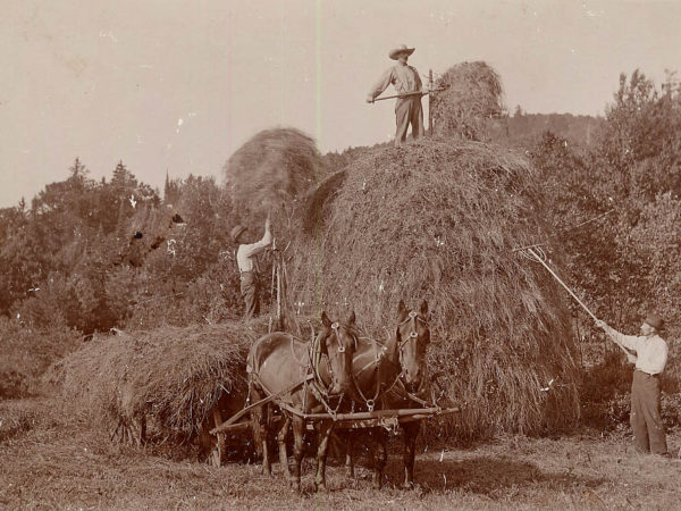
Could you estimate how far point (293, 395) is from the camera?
8547 mm

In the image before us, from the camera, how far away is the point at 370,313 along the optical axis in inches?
429

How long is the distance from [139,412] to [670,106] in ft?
97.6

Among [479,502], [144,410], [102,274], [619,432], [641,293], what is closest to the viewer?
[479,502]

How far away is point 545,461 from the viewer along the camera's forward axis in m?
9.80

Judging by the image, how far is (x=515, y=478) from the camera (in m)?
8.73

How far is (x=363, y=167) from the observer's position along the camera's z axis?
1212 cm

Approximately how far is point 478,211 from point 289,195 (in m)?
3.79

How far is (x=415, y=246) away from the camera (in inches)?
428

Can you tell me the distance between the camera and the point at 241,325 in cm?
1058

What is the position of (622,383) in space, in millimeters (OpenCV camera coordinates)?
(5607, 2539, 13227)

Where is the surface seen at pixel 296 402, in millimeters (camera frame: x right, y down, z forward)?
(-556, 1869, 8461)

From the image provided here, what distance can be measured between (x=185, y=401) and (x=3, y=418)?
6579 mm

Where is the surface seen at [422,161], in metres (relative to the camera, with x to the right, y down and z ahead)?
(1.43, -1.63, 11.60)

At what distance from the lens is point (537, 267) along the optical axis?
37.4ft

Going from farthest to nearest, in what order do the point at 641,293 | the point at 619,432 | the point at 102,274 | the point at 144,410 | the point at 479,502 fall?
the point at 102,274 > the point at 641,293 > the point at 619,432 > the point at 144,410 > the point at 479,502

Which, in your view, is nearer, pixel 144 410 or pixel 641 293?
pixel 144 410

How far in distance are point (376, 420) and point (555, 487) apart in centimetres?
249

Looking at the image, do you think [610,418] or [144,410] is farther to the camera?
[610,418]

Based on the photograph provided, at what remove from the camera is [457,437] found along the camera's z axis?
35.3 ft

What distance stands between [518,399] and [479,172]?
387cm

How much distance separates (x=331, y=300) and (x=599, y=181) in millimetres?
18207

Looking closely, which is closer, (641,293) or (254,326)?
(254,326)
